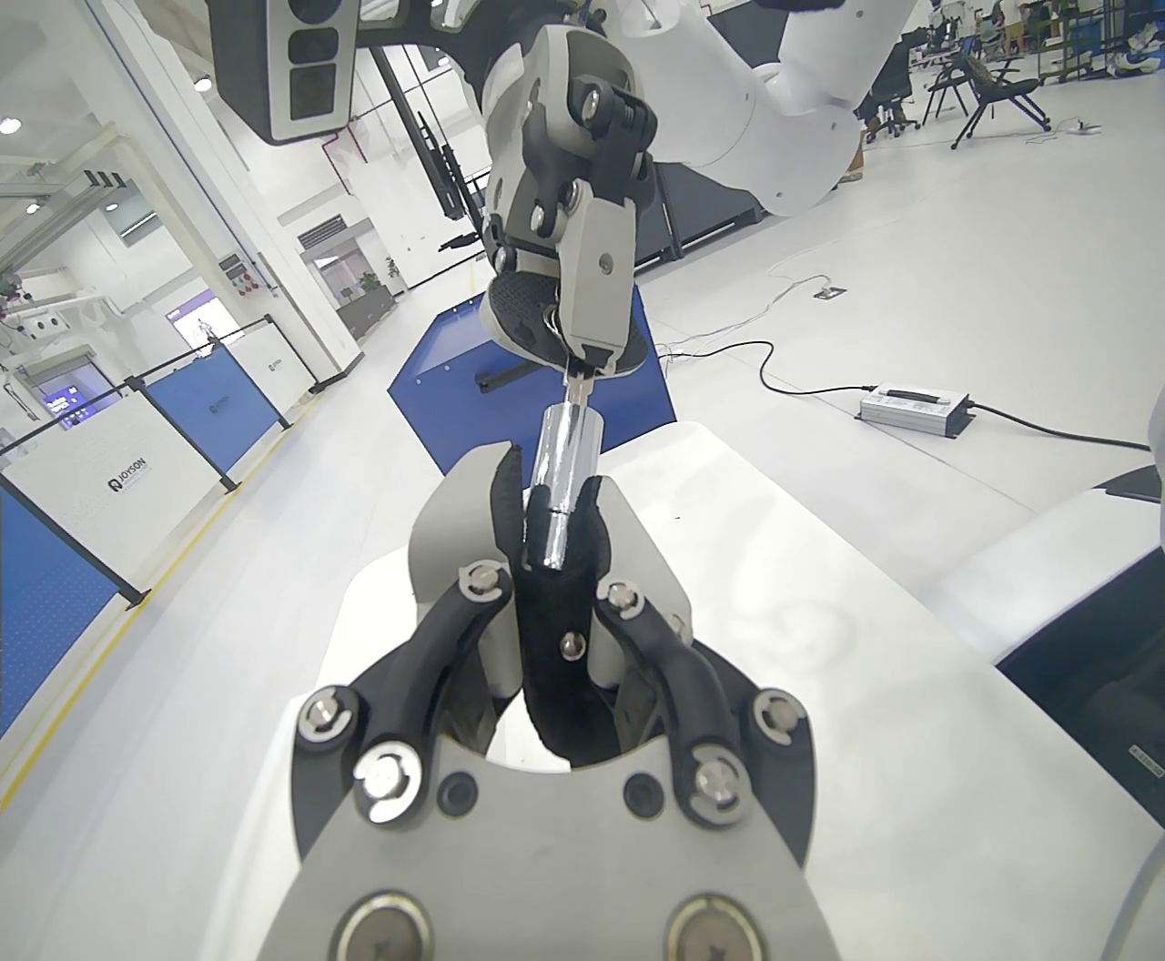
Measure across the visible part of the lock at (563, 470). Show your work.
True size ≈ 1.6 cm
Endpoints: (534, 465), (588, 476)
Apparent size = √((588 - 534)² + (476 - 465)²) = 55 px
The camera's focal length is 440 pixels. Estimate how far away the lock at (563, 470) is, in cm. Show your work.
Depth = focal length · true size / apparent size = 440 · 1.6 / 55 = 12.8 cm
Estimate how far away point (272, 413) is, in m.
4.801
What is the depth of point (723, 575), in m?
0.414
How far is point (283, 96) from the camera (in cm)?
12.8
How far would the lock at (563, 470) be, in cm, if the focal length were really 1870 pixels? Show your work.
Depth = focal length · true size / apparent size = 1870 · 1.6 / 55 = 54.4 cm
